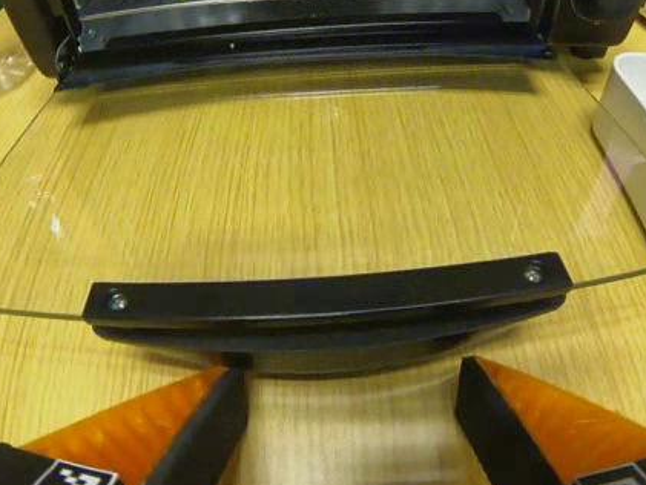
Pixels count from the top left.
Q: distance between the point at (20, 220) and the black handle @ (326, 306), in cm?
~16 cm
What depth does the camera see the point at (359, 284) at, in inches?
~5 in
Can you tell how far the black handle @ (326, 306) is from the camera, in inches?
~5 in
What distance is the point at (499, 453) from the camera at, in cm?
~11 cm
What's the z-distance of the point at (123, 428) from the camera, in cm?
~11 cm
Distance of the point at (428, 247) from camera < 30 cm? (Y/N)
Y
